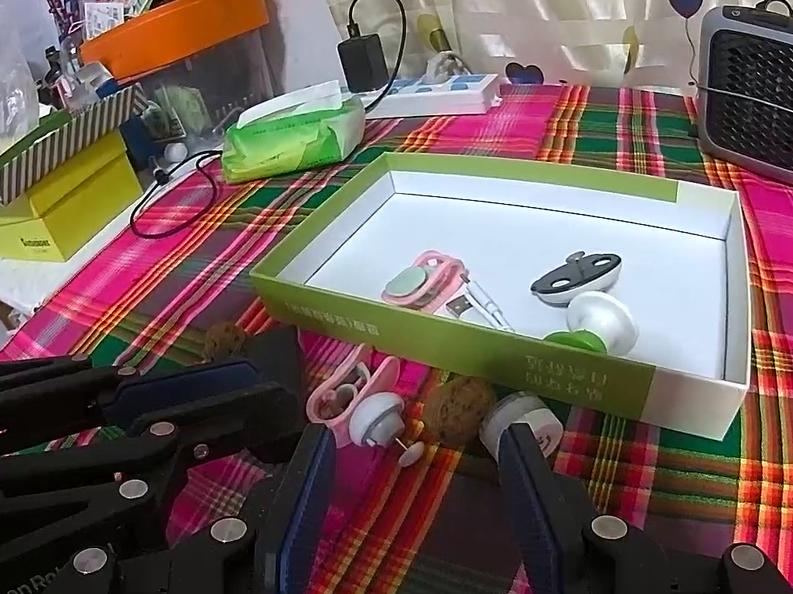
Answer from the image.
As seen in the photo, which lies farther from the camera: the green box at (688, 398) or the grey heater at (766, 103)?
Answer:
the grey heater
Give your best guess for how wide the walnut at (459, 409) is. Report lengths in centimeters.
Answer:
about 2.4cm
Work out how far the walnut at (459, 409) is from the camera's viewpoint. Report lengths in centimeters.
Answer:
about 17.6cm
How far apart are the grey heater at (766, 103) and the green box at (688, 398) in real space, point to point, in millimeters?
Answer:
about 269mm
